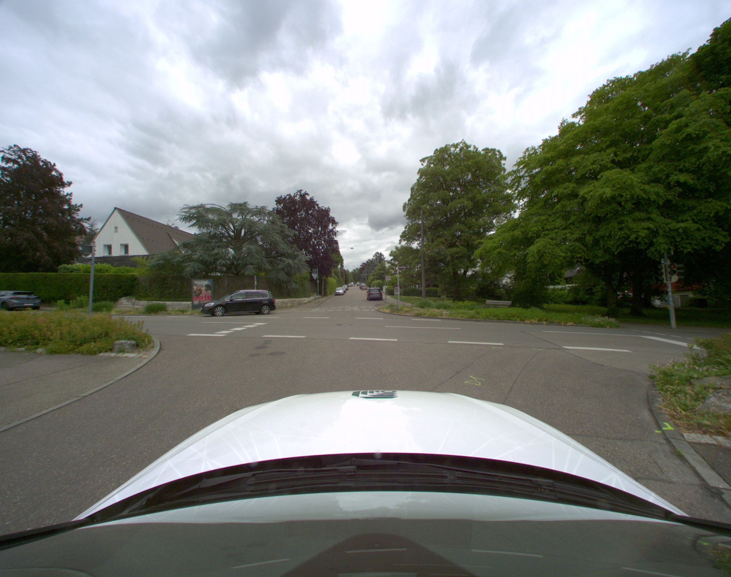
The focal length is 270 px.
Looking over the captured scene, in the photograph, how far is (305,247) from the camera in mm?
44293

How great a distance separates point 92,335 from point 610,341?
15.0 meters

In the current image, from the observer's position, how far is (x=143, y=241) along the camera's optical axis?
3269 centimetres

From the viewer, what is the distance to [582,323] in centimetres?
1306

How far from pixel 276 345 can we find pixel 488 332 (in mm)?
7152

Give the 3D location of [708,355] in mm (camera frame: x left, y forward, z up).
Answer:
(-5506, 4460, -1112)

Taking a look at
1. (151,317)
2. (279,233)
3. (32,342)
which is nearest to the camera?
(32,342)

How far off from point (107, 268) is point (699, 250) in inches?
1724

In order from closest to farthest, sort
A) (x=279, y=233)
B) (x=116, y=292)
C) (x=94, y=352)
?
(x=94, y=352)
(x=116, y=292)
(x=279, y=233)

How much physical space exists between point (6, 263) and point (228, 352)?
174 feet

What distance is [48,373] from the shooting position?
5.31 m

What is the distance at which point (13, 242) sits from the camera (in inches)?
1305

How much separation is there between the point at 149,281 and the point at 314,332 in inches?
845

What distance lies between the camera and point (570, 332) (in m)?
10.1

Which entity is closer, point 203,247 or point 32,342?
point 32,342

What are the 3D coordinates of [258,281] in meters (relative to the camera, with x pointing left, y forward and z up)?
(10.84, 26.50, 0.54)

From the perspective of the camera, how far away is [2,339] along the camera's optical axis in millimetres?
7838

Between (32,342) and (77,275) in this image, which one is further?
(77,275)

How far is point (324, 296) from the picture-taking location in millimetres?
49093

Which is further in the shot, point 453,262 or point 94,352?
point 453,262

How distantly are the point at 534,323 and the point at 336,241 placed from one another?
36.3 metres

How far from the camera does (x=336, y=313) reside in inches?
716

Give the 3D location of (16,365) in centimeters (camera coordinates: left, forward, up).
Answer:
(761, 587, -166)
